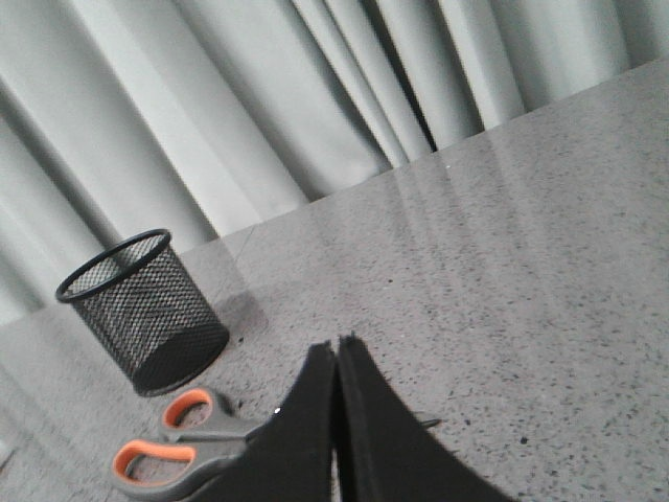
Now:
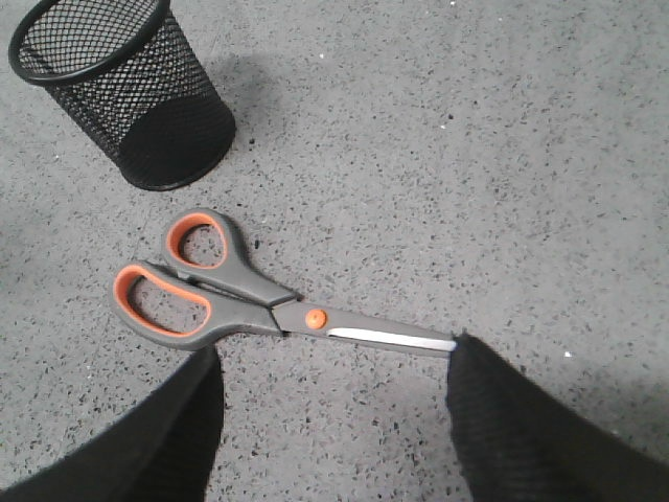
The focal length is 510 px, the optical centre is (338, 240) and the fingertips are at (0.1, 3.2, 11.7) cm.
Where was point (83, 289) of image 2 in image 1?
[87, 482]
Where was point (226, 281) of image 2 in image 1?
[209, 431]
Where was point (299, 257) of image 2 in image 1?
[275, 402]
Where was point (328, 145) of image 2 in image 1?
[300, 324]
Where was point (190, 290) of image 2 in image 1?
[177, 445]
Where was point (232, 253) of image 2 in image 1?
[216, 409]
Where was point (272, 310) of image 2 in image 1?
[247, 440]
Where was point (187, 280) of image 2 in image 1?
[176, 441]
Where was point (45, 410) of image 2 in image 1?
out of view
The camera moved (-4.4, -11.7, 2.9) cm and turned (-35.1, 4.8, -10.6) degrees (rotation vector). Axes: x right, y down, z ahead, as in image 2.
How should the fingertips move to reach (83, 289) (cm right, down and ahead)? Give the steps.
In image 1: (87, 482)
Lens distortion: small
Without the rotation = (87, 482) rotated by (35.1, -4.8, 10.6) degrees = (38, 104)
Shift in y = 104 - 289 = -185 px
Pixels from centre = 104 - 240 = -136 px
Depth = (focal length × move down - pixels from centre × move ahead) / shift = (510 × (-11.7) - (-136) × 2.9) / (-185) = (-5967 - (-394.4)) / (-185) = -5572.6 / (-185) = 30.1 cm
Right of the camera = (x - centre x) × depth / focal length = (83 - 338) × 30.1 / 510 = -15.1 cm
Down from the camera = (y - centre y) × depth / focal length = (289 - 240) × 30.1 / 510 = 2.9 cm
From the fingertips = (right, down, depth) - fingertips = (-15.1, 2.9, 30.1) - (0.1, 3.2, 11.7) = (-15.2, -0.3, 18.4) cm
Is that point where the fingertips would close? no
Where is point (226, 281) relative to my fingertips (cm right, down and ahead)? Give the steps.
In image 1: (209, 431)
Lens distortion: small
Without the rotation = (209, 431) rotated by (35.1, -4.8, 10.6) degrees = (161, 78)
Shift in y = 78 - 281 = -203 px
Pixels from centre = 78 - 240 = -162 px
Depth = (focal length × move down - pixels from centre × move ahead) / shift = (510 × (-11.7) - (-162) × 2.9) / (-203) = (-5967 - (-469.8)) / (-203) = -5497.2 / (-203) = 27.1 cm
Right of the camera = (x - centre x) × depth / focal length = (226 - 338) × 27.1 / 510 = -6.0 cm
Down from the camera = (y - centre y) × depth / focal length = (281 - 240) × 27.1 / 510 = 2.2 cm
From the fingertips = (right, down, depth) - fingertips = (-6.0, 2.2, 27.1) - (0.1, 3.2, 11.7) = (-6.1, -1.0, 15.4) cm
Is that point where the fingertips would close? no
